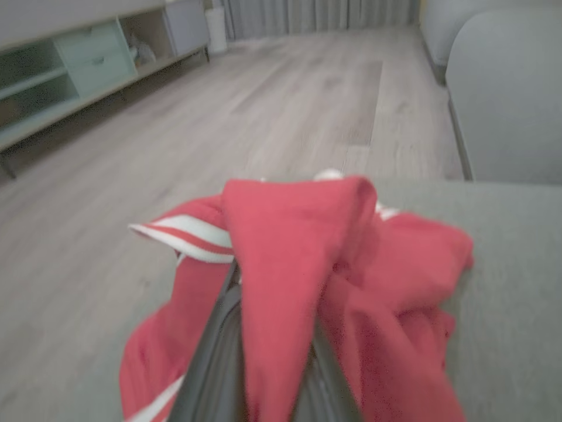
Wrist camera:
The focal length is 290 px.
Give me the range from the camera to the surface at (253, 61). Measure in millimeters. 2371 millimeters
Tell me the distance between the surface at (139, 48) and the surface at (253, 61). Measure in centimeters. 86.5 centimeters
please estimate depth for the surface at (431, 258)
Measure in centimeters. 15.1 centimeters
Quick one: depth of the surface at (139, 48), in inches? 78.3 inches
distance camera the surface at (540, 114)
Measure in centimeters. 47.1 centimeters
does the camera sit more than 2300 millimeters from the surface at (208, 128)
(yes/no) no
